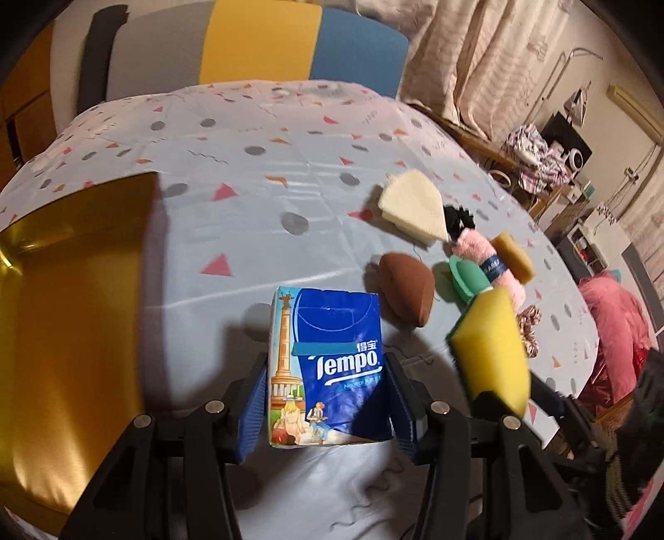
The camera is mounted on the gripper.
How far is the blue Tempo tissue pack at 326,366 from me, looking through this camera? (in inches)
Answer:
It's 4.1 inches away.
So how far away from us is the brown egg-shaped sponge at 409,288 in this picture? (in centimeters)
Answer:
Looks like 20.5 centimeters.
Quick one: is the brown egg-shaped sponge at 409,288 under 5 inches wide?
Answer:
yep
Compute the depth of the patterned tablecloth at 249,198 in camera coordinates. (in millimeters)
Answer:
251 millimeters, roughly.
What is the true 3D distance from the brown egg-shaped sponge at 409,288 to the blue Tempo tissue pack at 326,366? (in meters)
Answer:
About 0.127 meters.
